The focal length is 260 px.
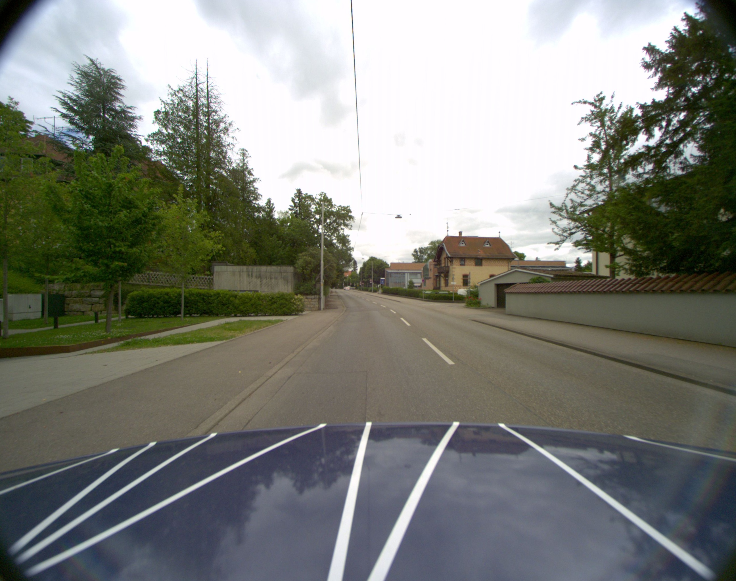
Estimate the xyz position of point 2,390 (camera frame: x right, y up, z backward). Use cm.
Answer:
(-612, -162, -432)

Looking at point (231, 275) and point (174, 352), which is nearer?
point (174, 352)

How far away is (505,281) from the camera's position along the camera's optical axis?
20.8 metres

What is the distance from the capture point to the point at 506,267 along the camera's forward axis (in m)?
45.9

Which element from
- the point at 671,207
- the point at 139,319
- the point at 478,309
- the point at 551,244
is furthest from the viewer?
the point at 478,309

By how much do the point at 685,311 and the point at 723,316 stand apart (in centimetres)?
74

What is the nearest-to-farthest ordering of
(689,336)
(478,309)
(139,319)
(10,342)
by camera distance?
(689,336), (10,342), (139,319), (478,309)

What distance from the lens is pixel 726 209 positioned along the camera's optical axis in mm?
6423

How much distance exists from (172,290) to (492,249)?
46.7 meters

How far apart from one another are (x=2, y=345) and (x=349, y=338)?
1056cm

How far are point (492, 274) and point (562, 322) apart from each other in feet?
122

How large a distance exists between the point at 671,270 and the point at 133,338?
18186 mm

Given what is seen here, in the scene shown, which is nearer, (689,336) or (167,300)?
(689,336)

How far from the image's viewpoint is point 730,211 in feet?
22.6

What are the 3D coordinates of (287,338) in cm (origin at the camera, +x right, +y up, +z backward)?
(-297, -162, -937)

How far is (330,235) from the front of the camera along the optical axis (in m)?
41.8

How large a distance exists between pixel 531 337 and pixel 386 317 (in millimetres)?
8535

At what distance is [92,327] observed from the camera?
11807 millimetres

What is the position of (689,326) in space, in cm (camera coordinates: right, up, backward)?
(837, -88, -677)

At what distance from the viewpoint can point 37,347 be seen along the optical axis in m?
7.45

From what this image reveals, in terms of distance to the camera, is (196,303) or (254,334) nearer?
(254,334)

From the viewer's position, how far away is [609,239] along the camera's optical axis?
1650cm

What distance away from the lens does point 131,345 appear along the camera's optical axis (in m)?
8.64
